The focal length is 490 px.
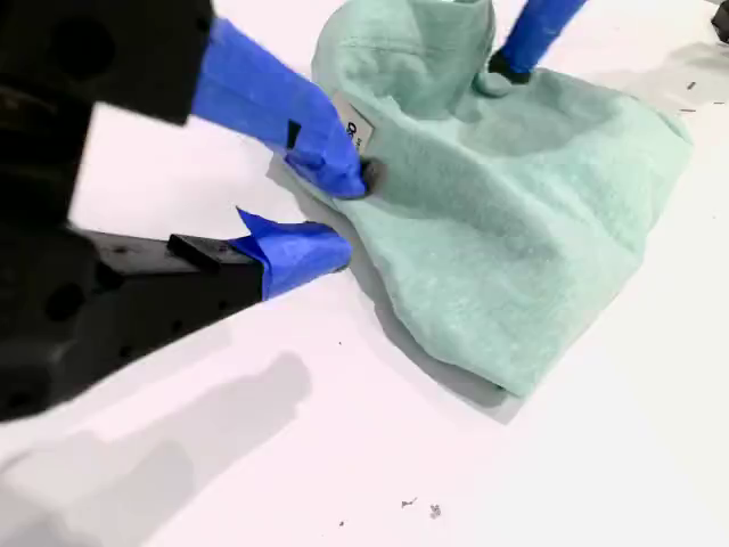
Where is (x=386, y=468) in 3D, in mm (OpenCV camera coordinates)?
(-1, 56, 123)

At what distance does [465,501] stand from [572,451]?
0.108 feet

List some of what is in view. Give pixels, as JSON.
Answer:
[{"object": "tshirt", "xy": [525, 218]}]

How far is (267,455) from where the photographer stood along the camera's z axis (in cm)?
12.2

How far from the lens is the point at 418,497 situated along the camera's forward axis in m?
0.119

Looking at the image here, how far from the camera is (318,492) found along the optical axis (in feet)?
0.386

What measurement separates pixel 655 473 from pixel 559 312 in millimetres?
51

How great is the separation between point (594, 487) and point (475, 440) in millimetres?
31

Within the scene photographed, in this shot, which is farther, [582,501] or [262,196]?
[262,196]

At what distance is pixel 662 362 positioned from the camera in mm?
152

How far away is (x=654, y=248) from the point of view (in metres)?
0.184

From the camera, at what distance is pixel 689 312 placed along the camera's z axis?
0.166 m

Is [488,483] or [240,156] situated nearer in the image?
[488,483]

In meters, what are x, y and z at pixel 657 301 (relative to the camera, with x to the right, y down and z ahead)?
(0.090, 0.014, 0.168)

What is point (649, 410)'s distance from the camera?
141mm

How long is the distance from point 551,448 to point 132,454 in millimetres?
104

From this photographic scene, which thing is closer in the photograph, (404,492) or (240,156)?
(404,492)

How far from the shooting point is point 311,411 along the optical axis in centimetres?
13.1
